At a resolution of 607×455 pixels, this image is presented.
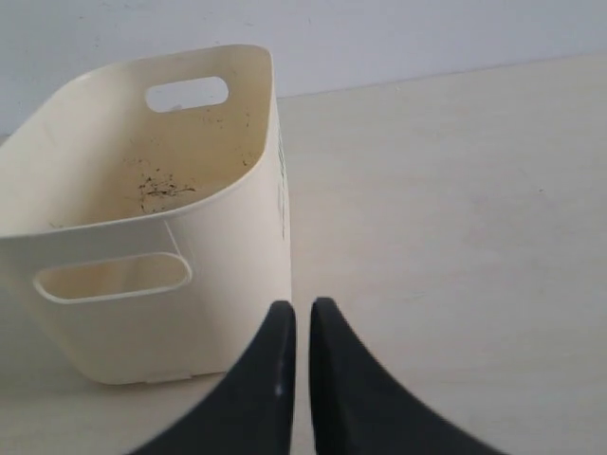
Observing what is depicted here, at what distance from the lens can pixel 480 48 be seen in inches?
24.06

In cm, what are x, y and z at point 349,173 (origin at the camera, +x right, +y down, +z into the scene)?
(4.8, -3.4, 47.2)

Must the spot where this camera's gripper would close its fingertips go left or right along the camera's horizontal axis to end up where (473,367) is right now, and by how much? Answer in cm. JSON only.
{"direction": "right", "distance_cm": 10.4}

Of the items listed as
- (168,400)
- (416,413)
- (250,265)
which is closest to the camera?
(416,413)

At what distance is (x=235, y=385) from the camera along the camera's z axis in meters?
0.077

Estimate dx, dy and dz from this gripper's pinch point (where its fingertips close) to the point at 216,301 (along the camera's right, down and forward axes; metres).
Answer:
(-0.046, 0.019, 0.135)

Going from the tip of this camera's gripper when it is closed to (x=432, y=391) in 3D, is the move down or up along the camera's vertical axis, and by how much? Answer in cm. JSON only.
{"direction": "down", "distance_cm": 7.6}

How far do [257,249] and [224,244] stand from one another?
2.8 centimetres

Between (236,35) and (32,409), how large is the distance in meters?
0.465

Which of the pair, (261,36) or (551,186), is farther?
(261,36)

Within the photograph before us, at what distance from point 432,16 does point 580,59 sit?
8.30 inches

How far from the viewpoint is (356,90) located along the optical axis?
0.634 meters

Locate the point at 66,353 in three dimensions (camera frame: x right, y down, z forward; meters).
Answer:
(-0.142, 0.087, 0.284)

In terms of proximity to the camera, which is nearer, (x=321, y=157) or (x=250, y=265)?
(x=250, y=265)

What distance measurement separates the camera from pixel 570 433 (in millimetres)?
248

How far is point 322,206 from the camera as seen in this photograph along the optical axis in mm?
435

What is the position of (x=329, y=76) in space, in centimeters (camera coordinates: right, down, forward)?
(3.7, -17.8, 63.1)

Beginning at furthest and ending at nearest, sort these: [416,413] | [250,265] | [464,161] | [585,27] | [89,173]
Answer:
1. [585,27]
2. [464,161]
3. [89,173]
4. [250,265]
5. [416,413]

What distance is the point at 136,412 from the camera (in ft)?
0.953

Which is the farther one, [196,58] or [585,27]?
[585,27]

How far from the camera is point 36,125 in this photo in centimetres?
34.3

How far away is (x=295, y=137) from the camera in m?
0.548

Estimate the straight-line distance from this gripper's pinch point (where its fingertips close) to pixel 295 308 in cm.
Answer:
22.5

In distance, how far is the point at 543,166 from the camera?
44.0cm

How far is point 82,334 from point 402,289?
0.211 metres

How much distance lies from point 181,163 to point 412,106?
0.288m
